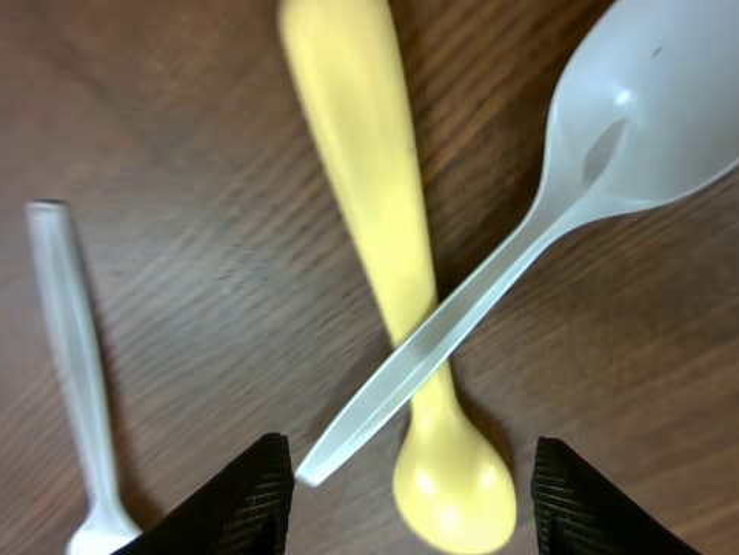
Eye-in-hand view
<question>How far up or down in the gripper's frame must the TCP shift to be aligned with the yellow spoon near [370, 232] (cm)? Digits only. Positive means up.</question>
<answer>3.4</answer>
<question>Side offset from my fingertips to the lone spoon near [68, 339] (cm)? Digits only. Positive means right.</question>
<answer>-10.2</answer>
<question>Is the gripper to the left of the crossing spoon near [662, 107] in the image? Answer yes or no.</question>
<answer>Yes.</answer>
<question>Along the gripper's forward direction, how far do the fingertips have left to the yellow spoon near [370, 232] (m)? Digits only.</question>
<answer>0.033</answer>
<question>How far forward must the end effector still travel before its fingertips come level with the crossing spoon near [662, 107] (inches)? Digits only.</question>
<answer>1.2</answer>
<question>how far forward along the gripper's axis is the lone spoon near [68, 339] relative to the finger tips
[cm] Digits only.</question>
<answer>5.4</answer>
